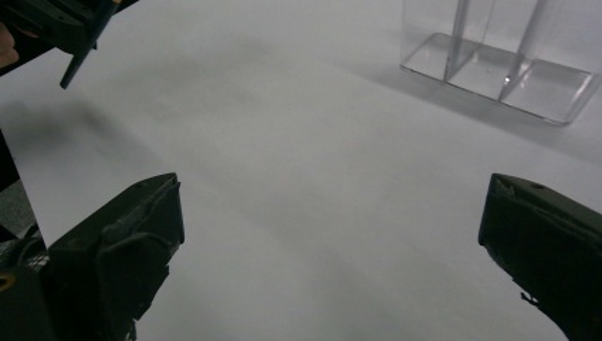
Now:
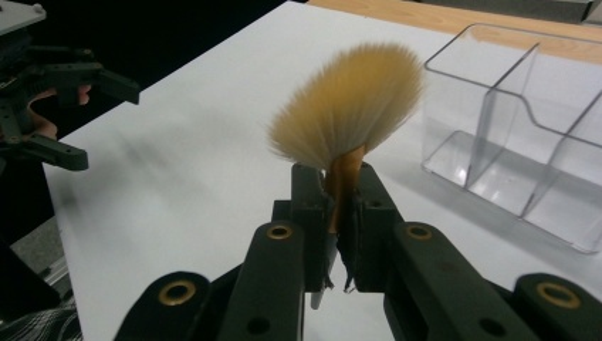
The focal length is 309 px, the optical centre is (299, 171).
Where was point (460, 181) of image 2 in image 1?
[439, 75]
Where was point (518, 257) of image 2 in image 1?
[495, 136]
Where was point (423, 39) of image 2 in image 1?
out of view
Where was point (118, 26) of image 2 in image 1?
out of view
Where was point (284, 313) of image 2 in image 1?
on the gripper
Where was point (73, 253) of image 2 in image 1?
[32, 178]
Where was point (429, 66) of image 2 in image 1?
out of view
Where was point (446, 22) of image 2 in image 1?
out of view
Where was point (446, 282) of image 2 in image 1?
on the gripper
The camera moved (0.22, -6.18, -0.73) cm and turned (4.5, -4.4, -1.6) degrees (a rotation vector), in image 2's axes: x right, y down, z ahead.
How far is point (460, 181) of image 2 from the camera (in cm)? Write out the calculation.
In image 1: (439, 75)
Lens distortion: small
Without the rotation = (439, 75) rotated by (-4.5, 4.4, 1.6) degrees = (468, 102)
Disparity in y = 102 − 181 = -79 px
Pixels from centre = 102 − 171 = -69 px
Depth = (focal length × move down − pixels from centre × move ahead) ÷ disparity = (309 × (-6.18) − (-69) × (-0.73)) ÷ (-79) = (-1909.62 − 50.37) ÷ (-79) = -1959.99 ÷ (-79) = 24.8 cm
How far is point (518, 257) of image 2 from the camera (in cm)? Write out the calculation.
In image 1: (495, 136)
Lens distortion: small
Without the rotation = (495, 136) rotated by (-4.5, 4.4, 1.6) degrees = (530, 165)
Disparity in y = 165 − 257 = -92 px
Pixels from centre = 165 − 171 = -6 px
Depth = (focal length × move down − pixels from centre × move ahead) ÷ disparity = (309 × (-6.18) − (-6) × (-0.73)) ÷ (-92) = (-1909.62 − 4.38) ÷ (-92) = -1914 ÷ (-92) = 20.8 cm
